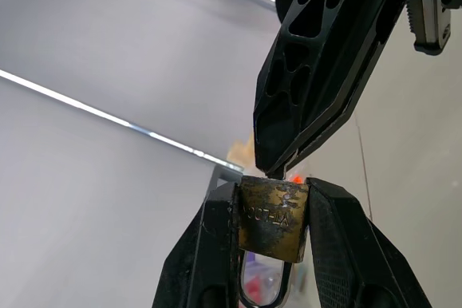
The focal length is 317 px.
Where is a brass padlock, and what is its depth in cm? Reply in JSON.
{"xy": [274, 229], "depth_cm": 10.0}
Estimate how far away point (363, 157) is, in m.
0.349
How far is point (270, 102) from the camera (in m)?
0.099
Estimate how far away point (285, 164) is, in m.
0.107
